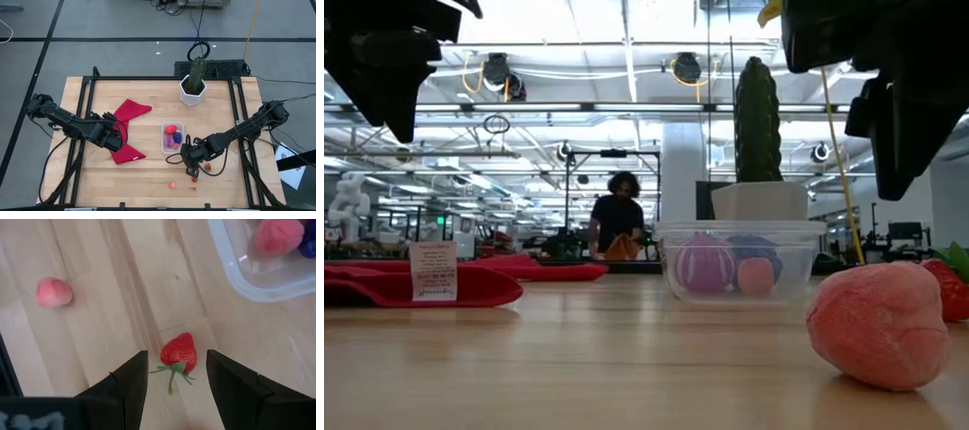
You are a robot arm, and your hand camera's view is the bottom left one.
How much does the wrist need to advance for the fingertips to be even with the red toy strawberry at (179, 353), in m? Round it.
Close to 0.04 meters.
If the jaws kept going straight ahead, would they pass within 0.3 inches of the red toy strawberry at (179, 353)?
No
